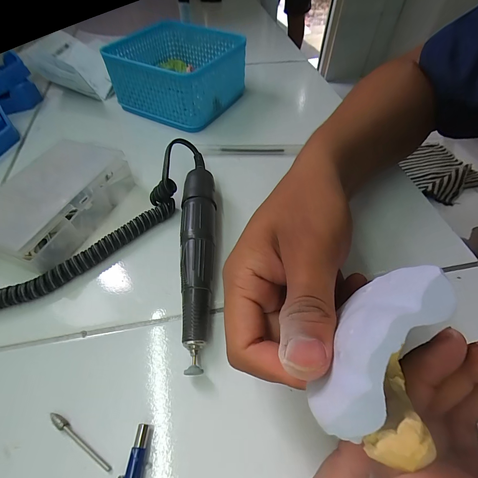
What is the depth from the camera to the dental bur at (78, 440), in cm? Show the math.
Opposite edges: (50, 412), (109, 472)
Actual size parallel to the image plane ≈ 4.5 cm
Size in pixels = √((109 - 50)² + (472 - 412)²) = 84 px
Focal length ≈ 270 px
Depth = focal length × actual size / size in pixels = 270 × 4.5 / 84 = 14.5 cm
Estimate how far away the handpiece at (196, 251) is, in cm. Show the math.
Opposite edges: (199, 153), (197, 374)
Actual size parallel to the image plane ≈ 16.8 cm
Size in pixels = √((199 - 197)² + (374 - 153)²) = 221 px
Depth = focal length × actual size / size in pixels = 270 × 16.8 / 221 = 20.5 cm
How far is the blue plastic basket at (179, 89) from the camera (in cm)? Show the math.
Opposite edges: (100, 53), (245, 53)
Actual size parallel to the image plane ≈ 18.0 cm
Size in pixels = 245 - 100 = 145 px
Depth = focal length × actual size / size in pixels = 270 × 18.0 / 145 = 33.5 cm
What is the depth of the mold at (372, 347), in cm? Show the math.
Opposite edges: (432, 265), (327, 434)
Actual size parallel to the image plane ≈ 7.0 cm
Size in pixels = √((432 - 327)² + (434 - 265)²) = 199 px
Depth = focal length × actual size / size in pixels = 270 × 7.0 / 199 = 9.5 cm
